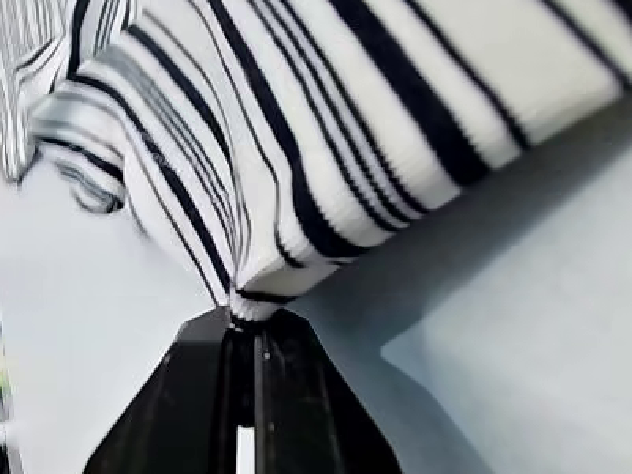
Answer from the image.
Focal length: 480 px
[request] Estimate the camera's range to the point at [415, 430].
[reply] Looks like 0.090 metres.
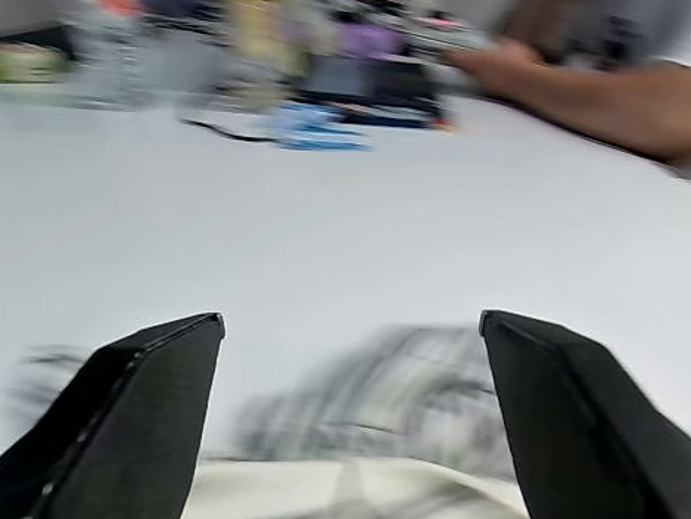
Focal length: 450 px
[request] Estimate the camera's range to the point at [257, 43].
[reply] Looks like 0.631 metres.
